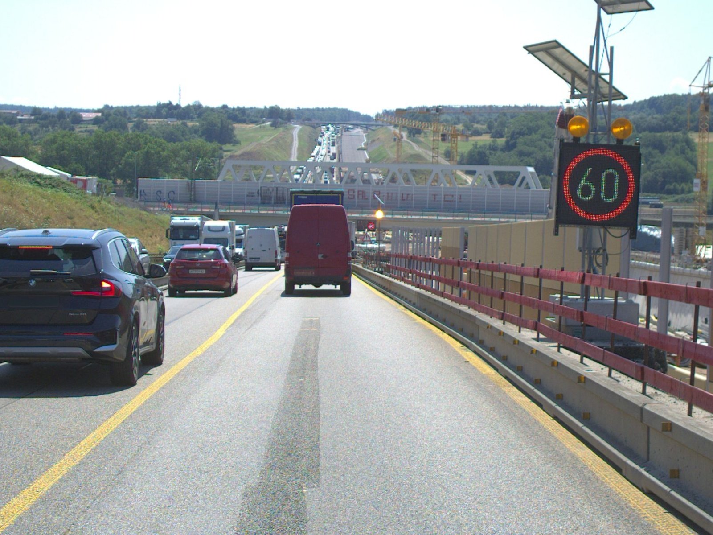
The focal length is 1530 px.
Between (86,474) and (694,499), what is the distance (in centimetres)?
386

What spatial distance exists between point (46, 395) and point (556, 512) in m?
7.27

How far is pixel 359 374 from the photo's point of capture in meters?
17.4

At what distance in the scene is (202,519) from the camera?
8.28 meters

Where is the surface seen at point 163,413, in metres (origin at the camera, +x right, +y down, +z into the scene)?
(-1.66, 1.25, 13.16)

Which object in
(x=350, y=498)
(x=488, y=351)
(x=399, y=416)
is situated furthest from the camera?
(x=488, y=351)

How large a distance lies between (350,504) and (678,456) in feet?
6.40

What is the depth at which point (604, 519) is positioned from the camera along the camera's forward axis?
8492 mm

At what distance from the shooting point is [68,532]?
309 inches

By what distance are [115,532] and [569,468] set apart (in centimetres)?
368

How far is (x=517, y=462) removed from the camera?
10.7 meters

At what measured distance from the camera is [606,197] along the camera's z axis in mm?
25346

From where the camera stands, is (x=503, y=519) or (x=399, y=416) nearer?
(x=503, y=519)

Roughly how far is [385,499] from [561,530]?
124 centimetres

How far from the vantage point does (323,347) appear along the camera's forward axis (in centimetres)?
2165

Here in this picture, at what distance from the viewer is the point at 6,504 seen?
874cm

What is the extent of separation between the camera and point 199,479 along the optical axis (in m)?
9.74

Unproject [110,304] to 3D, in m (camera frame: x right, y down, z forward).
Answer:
(-2.35, 0.35, 14.56)

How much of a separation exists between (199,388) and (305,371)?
7.67 ft

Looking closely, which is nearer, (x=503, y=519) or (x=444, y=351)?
(x=503, y=519)

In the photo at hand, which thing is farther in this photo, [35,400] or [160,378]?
[160,378]

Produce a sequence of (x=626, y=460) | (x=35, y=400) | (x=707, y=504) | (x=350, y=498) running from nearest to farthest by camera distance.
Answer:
(x=707, y=504)
(x=350, y=498)
(x=626, y=460)
(x=35, y=400)

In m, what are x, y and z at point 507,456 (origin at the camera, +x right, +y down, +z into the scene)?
(1.08, 1.34, 10.96)
